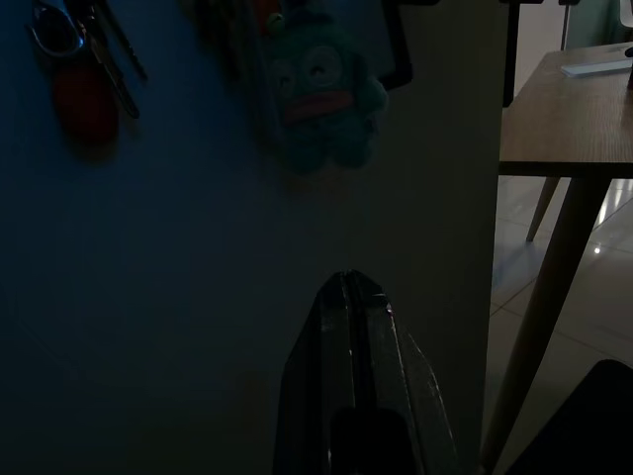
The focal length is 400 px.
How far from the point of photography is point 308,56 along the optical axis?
0.792 ft

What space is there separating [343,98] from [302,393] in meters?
0.207

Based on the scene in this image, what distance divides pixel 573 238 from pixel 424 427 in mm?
633

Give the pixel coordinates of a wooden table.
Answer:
(564, 119)

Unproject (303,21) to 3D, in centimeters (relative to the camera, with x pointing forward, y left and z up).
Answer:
(24.2, 1.0, 13.0)

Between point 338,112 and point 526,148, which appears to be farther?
point 526,148

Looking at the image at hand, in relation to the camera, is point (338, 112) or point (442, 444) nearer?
point (442, 444)

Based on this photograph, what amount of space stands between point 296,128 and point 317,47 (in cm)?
5.0

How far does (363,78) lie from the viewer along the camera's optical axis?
244mm

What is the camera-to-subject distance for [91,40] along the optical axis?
18.3cm

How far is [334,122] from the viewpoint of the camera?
0.825ft

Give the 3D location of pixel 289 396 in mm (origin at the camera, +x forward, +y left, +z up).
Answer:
(77, 6, -32)

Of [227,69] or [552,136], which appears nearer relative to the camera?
[227,69]

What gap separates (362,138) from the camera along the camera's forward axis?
0.830 ft

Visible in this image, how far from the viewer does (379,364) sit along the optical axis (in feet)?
0.250

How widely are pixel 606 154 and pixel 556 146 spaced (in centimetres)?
6.1

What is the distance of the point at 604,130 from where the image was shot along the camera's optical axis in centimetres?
56.4

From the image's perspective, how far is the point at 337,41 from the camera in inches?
9.41
